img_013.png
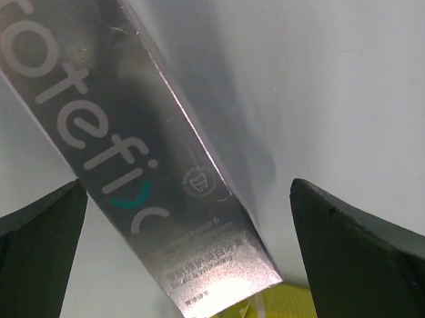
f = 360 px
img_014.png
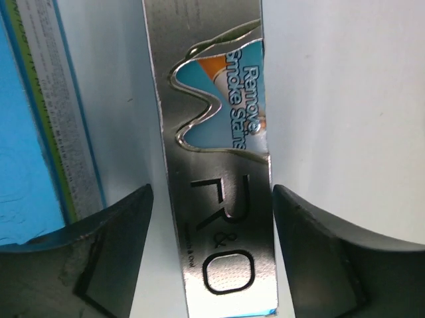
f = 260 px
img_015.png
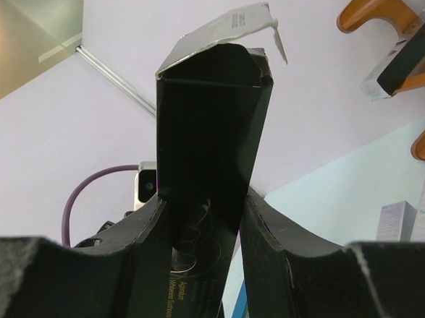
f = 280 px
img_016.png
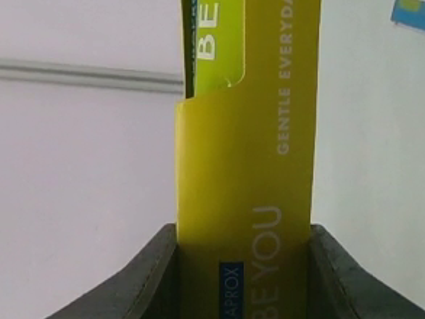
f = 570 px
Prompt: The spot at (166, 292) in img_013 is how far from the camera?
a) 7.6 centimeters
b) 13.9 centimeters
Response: b

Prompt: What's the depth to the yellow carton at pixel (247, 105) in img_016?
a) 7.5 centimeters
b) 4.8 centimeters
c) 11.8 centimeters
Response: c

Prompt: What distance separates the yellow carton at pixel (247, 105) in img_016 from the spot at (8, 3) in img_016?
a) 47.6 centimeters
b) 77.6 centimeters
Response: b

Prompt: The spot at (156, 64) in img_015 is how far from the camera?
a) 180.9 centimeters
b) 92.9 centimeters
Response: b

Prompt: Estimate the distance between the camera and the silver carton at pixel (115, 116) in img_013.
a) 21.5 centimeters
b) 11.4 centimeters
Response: b

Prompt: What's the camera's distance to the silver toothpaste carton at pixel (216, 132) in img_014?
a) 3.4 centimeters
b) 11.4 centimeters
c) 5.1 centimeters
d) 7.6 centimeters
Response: b

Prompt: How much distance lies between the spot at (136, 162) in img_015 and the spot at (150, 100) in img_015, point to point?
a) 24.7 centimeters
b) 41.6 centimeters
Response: a

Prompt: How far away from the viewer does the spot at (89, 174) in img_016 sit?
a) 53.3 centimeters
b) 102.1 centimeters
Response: b

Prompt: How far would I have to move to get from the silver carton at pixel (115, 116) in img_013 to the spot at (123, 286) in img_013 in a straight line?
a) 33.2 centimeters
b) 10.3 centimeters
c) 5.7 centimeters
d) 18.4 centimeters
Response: b

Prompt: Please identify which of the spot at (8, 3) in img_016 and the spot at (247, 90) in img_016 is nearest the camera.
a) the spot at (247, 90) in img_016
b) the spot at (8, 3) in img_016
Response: a

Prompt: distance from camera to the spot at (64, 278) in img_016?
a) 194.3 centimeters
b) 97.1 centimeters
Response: b

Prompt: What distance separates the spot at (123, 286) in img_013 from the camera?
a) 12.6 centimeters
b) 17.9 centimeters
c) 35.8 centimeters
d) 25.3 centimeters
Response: b

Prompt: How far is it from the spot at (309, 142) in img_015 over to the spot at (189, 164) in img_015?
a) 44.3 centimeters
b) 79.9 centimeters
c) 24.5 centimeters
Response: b

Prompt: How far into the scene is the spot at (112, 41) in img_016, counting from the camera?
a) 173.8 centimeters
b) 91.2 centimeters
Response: b

